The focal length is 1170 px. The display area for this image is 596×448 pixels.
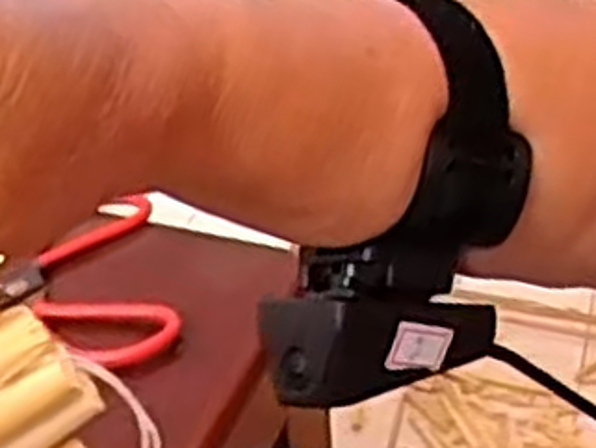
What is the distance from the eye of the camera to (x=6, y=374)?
0.18 metres

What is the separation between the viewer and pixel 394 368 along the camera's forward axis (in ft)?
1.08

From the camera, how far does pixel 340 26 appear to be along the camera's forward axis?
278 mm

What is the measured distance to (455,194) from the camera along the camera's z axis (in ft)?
1.00

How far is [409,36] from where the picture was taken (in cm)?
29.4

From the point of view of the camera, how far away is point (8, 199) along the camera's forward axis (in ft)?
0.65

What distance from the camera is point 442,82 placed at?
0.29 meters

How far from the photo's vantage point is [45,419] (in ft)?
0.62

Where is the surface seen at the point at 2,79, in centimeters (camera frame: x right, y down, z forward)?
(-4.5, -2.3, 19.0)

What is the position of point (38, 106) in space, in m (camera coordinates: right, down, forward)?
(-0.042, -0.019, 0.198)

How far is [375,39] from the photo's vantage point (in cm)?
28.5
